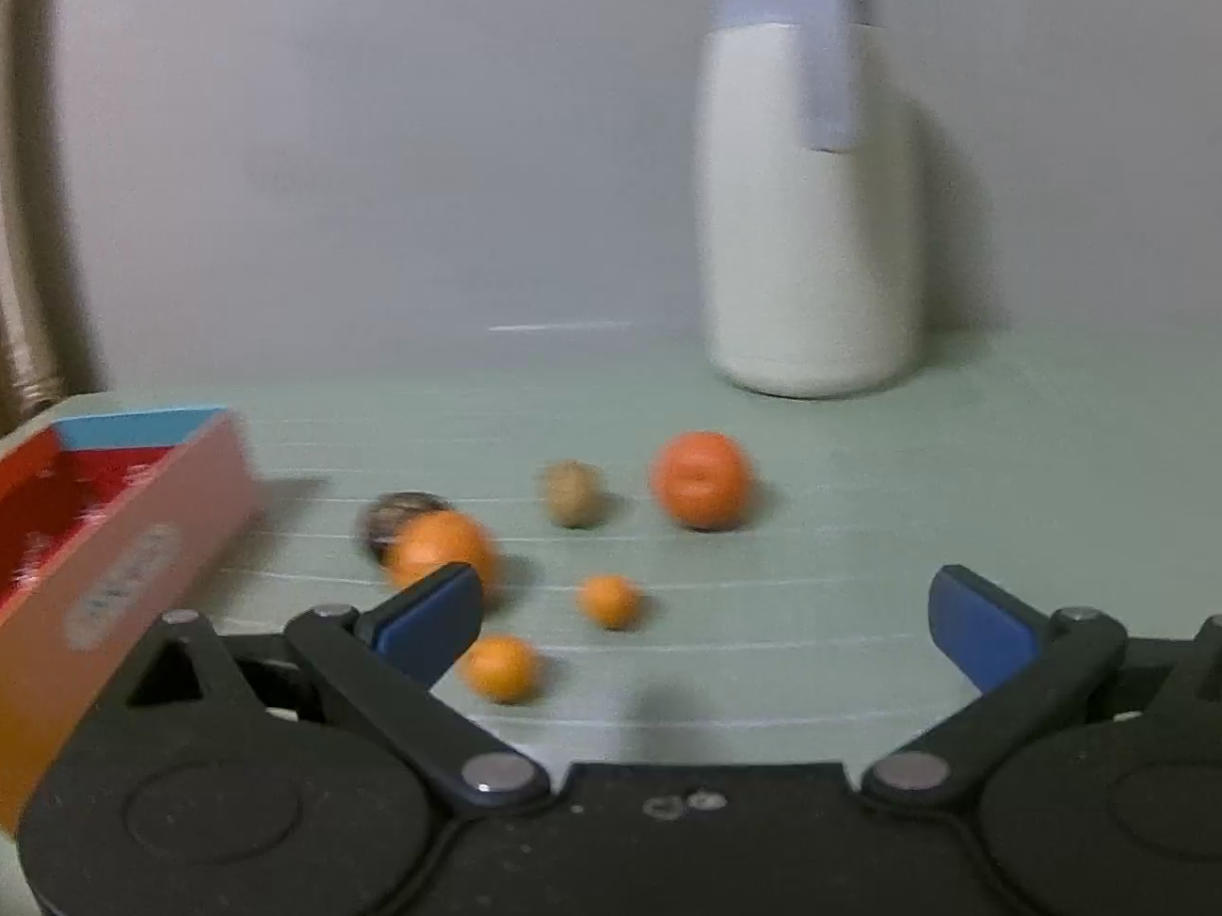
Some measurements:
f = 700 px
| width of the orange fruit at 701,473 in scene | 1.5 inches |
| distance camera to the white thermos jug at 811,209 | 13.4 inches |
